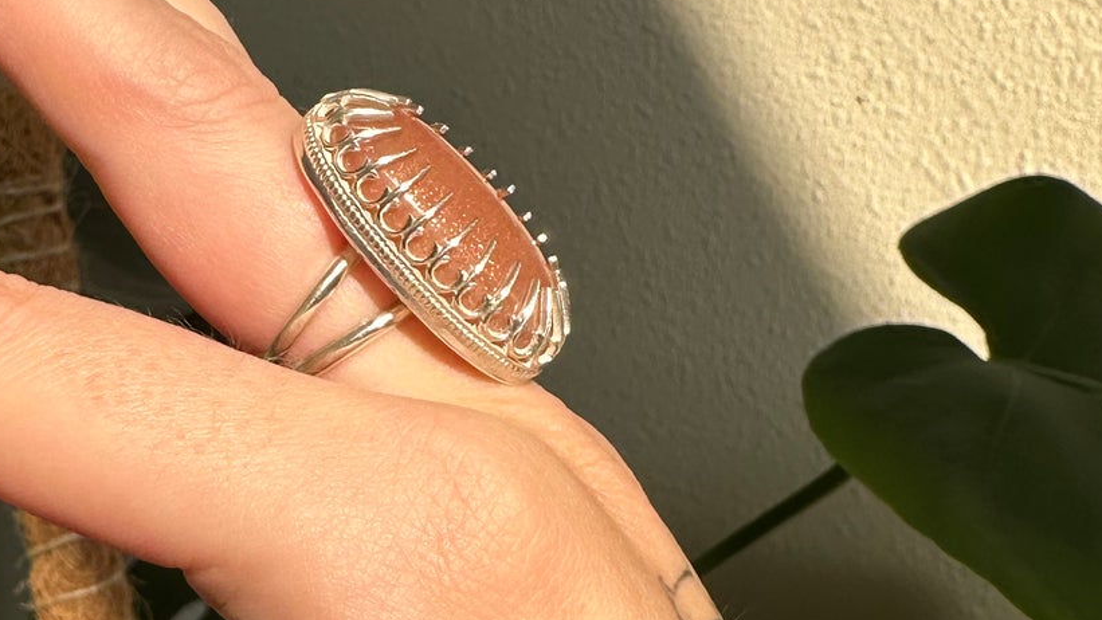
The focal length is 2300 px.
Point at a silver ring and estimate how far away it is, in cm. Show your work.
Position in the image: (426, 242)
Opposite edges: (309, 110), (541, 369)
Span in pixels = √((541 − 309)² + (369 − 110)²) = 348 px
Actual span ≈ 3.2 cm
Depth = focal length × actual span ÷ span in pixels = 2300 × 3.2 ÷ 348 = 21.1 cm
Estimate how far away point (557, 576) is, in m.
0.191
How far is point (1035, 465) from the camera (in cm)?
24.5
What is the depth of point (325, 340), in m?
0.216
